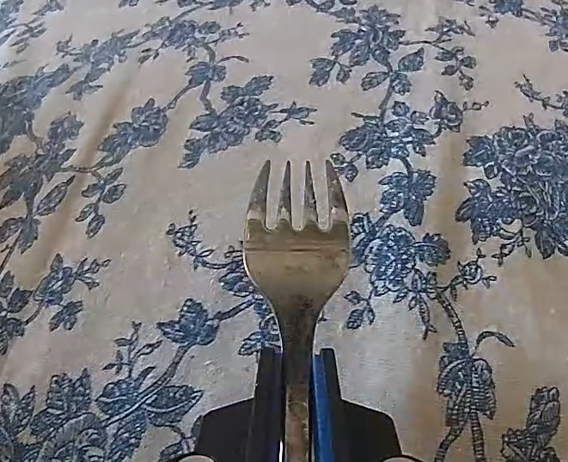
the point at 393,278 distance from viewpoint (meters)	0.158
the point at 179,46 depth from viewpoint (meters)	0.238
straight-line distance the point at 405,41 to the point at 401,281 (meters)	0.126
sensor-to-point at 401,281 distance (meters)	0.157
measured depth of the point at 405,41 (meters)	0.228
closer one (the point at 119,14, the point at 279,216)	point at 279,216
